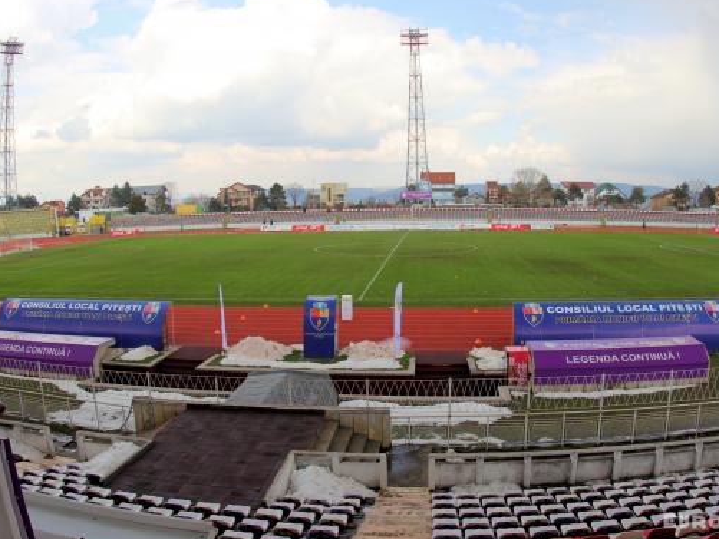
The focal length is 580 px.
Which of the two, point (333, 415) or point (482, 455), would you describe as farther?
point (333, 415)

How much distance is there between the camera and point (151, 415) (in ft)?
47.6

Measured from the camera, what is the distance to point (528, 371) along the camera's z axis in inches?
714

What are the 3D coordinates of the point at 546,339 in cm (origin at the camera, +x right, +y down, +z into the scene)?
(672, 251, 2068)

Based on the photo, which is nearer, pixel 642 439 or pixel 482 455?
pixel 482 455

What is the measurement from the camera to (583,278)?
36.0 m

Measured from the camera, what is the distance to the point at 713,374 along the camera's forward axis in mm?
18433

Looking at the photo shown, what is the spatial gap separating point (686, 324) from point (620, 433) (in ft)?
29.5

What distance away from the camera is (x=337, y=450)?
13.0 m

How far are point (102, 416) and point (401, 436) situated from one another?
8744 mm

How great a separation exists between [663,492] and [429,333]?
15.2 m

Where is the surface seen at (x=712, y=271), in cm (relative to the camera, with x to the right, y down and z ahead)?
(2442, 15, 3933)

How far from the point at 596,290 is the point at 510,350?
16.6m

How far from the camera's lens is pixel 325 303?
21688 millimetres

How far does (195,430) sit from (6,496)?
10784 mm

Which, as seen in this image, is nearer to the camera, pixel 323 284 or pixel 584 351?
pixel 584 351

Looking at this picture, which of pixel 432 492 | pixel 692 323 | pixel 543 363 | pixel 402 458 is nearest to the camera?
pixel 432 492

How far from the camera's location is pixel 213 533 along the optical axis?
4229 mm

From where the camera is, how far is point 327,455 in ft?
38.3

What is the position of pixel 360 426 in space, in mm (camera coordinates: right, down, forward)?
(40, 3770, 13946)

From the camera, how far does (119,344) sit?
76.6 feet

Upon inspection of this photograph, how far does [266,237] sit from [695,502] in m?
63.8

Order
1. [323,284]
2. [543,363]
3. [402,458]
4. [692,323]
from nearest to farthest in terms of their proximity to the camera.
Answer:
[402,458]
[543,363]
[692,323]
[323,284]
